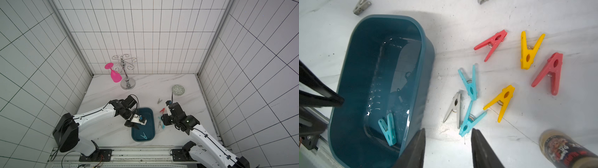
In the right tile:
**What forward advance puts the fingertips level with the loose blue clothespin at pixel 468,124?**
Close to 7.5 cm.

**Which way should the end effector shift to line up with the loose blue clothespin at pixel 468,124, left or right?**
I'm going with right.

